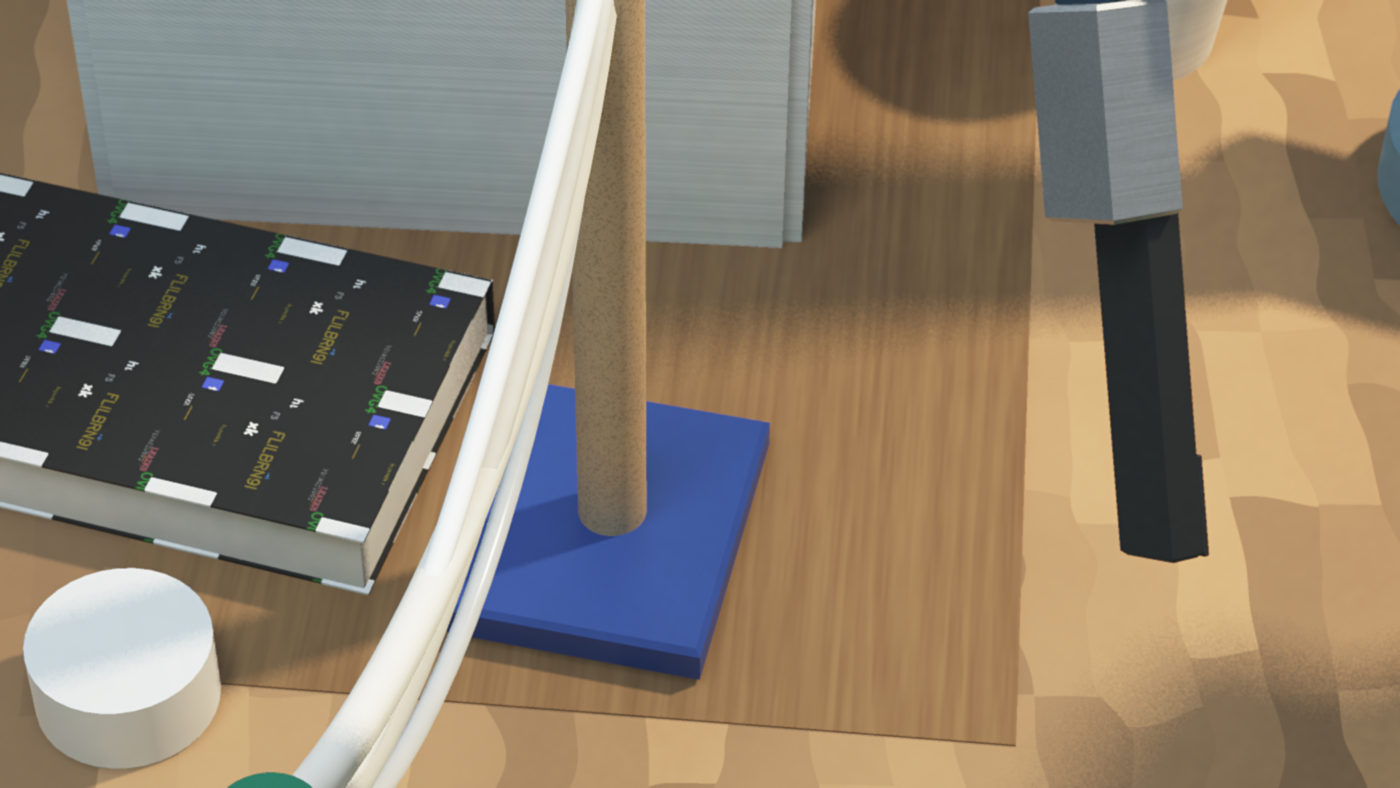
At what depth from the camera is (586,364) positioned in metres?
1.046

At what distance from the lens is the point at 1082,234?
122.5cm

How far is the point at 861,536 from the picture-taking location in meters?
1.122

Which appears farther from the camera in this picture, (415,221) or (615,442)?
(415,221)

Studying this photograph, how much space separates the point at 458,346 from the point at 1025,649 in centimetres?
22.0

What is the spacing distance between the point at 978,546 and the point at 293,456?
230 millimetres

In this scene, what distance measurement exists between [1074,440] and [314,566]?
0.869 ft

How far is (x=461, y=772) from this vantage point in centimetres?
105.3

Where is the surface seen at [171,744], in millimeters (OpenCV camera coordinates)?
(-166, 110, 1051)

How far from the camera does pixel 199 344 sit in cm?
114.3

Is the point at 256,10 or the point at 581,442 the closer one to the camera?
the point at 581,442

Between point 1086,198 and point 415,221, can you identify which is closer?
point 1086,198

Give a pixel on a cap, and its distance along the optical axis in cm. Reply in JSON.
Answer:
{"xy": [122, 668], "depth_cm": 104.3}

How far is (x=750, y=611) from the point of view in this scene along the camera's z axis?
3.604ft

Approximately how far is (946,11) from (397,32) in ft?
0.840

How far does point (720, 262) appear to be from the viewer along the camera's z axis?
3.977ft

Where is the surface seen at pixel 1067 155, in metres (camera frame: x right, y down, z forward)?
(0.078, -0.051, 0.708)

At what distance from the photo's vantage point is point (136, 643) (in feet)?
3.446
